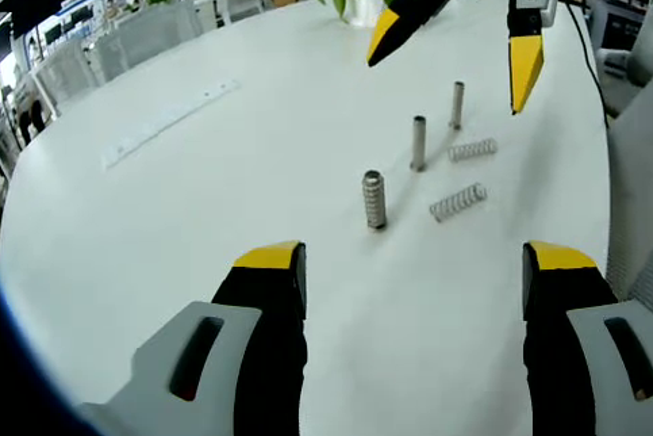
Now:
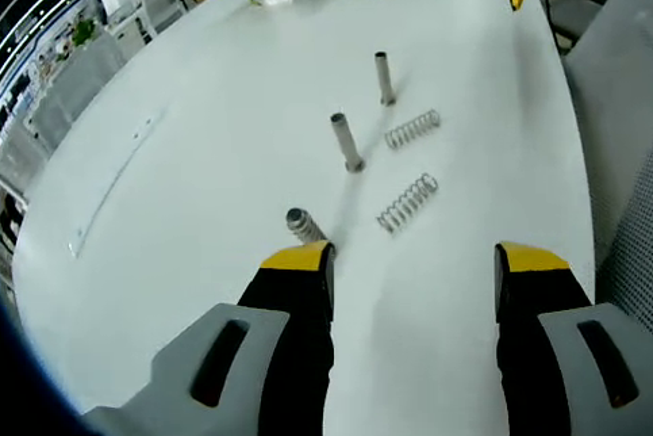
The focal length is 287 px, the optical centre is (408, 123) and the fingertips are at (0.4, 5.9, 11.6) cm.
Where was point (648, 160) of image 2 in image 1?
out of view
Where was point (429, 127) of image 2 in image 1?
[486, 152]
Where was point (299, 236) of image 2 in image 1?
[368, 194]
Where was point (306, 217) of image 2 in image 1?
[381, 180]
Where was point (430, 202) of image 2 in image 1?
[478, 207]
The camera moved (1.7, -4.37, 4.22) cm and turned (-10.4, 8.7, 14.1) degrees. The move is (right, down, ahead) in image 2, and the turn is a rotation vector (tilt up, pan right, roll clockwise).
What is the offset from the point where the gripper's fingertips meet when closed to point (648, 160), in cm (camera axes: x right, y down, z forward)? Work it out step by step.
Match in image 1: out of view, so can't triangulate
Depth by eye ≈ 18.0 cm
Right of the camera ≈ 20.5 cm
Down from the camera ≈ 3.1 cm
From the fingertips = (right, down, depth) - fingertips = (20.5, 3.1, 18.0) - (0.4, 5.9, 11.6) = (20.1, -2.8, 6.4) cm
Would the fingertips close on that exact spot? no
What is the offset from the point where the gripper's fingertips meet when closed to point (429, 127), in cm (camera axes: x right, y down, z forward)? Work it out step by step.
Match in image 1: (486, 152)
Lens distortion: small
Corrected for the turn = (486, 152) rotated by (10.4, -8.7, -14.1) degrees = (439, 86)
Parallax in y = 86 - 127 = -41 px
Pixels from centre = 86 - 123 = -37 px
Depth = (focal length * move down - pixels from centre * move ahead) / parallax = (287 * (-4.37) - (-37) * 4.22) / (-41) = (-1254.19 - (-156.14)) / (-41) = -1098.05 / (-41) = 26.8 cm
Right of the camera = (x - centre x) * depth / focal length = (429 - 408) * 26.8 / 287 = 2.0 cm
Down from the camera = (y - centre y) * depth / focal length = (127 - 123) * 26.8 / 287 = 0.4 cm
From the fingertips = (right, down, depth) - fingertips = (2.0, 0.4, 26.8) - (0.4, 5.9, 11.6) = (1.6, -5.5, 15.2) cm
Would the fingertips close on that exact spot? no
